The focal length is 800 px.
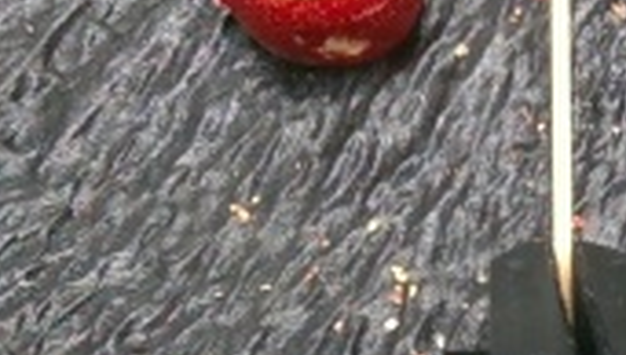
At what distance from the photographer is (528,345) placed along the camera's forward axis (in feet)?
0.25

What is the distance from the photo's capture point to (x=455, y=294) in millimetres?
112

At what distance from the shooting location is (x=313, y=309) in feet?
0.38

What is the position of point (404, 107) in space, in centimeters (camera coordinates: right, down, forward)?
(1.4, -1.1, 12.4)

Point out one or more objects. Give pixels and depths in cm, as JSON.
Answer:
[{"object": "plate", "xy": [159, 247], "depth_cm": 12.0}, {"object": "thin wooden skewer", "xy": [558, 100], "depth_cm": 11.8}]

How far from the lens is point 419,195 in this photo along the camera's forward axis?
0.389 ft

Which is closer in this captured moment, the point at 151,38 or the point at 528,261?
the point at 528,261

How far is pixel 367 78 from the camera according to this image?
126mm

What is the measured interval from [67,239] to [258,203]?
0.03 meters

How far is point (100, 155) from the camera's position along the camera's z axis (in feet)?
0.41

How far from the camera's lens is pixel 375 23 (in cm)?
11.6

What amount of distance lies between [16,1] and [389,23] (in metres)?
0.06

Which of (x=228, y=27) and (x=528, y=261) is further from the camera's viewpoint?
(x=228, y=27)

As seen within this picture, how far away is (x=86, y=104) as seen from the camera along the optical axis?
12.8 centimetres

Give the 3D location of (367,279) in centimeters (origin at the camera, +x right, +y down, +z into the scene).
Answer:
(0.8, 1.5, 11.5)

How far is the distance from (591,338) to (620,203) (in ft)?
0.13
